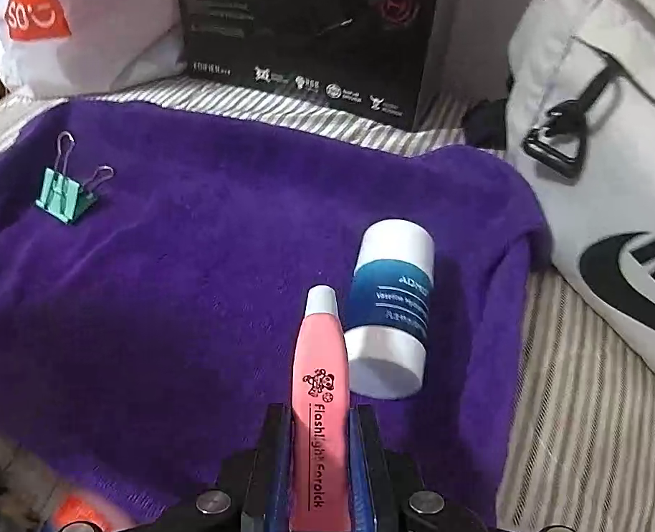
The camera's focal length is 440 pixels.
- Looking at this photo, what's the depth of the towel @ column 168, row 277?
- Its depth is about 21.9 centimeters.
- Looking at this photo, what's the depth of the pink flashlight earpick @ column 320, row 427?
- Its depth is about 11.2 centimeters.
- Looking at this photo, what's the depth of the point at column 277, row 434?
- Its depth is about 9.9 centimeters.
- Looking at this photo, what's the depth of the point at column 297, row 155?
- Its depth is about 25.1 centimeters.
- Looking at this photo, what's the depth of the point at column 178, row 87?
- Its depth is about 35.8 centimeters.
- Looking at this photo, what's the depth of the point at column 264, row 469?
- Its depth is about 8.2 centimeters.
